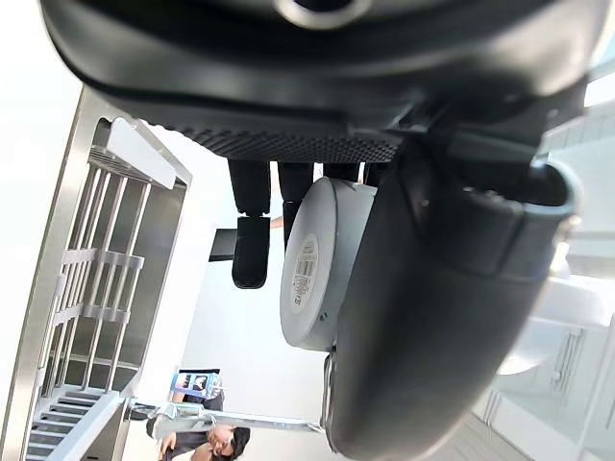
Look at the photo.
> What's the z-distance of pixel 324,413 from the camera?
0.09 metres.
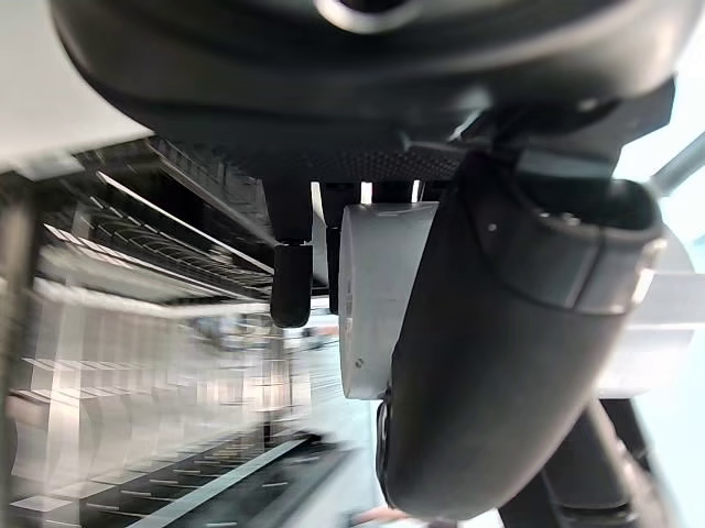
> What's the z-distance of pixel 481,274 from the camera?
0.05 metres.
